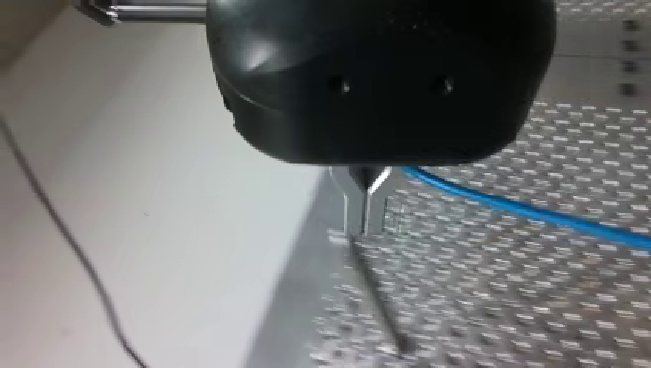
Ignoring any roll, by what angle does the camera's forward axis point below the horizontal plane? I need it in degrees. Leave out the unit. 50
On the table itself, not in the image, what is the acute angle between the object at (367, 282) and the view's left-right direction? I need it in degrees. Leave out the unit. 70
